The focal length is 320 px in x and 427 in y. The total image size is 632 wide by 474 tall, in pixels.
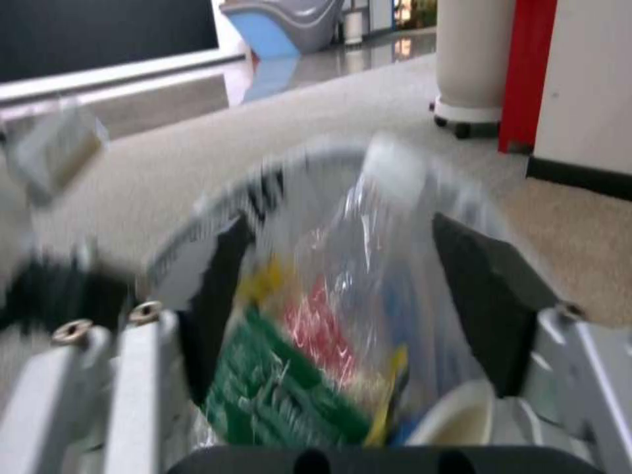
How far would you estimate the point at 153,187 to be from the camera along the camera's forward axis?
1.36 meters

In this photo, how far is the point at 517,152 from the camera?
123.7cm

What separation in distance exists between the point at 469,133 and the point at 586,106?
22.45 inches

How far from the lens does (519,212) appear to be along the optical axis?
0.95m

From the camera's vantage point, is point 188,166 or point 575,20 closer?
point 575,20

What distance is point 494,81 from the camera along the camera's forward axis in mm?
1292

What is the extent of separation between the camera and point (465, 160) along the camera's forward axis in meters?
1.25

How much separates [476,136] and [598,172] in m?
0.57

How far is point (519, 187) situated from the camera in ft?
3.47

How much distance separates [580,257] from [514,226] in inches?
6.15

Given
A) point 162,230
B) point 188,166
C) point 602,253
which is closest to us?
point 602,253

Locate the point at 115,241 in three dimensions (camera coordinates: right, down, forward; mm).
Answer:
(-672, 16, 1069)

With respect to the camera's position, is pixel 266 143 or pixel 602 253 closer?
pixel 602 253

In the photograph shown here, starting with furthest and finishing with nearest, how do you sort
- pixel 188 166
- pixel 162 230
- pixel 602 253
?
pixel 188 166, pixel 162 230, pixel 602 253

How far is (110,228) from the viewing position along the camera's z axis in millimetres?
1142

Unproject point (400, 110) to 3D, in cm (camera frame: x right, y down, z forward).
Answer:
(47.7, -52.9, 180.8)

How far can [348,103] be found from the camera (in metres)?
2.08

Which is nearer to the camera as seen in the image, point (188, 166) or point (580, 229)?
point (580, 229)

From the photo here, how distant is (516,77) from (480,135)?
30.7 cm

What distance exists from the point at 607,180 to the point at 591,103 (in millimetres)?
165

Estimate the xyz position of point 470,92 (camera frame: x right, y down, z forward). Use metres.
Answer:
(0.651, -0.453, 1.344)

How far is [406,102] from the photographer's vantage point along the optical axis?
1924mm

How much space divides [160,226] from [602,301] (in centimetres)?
124.4
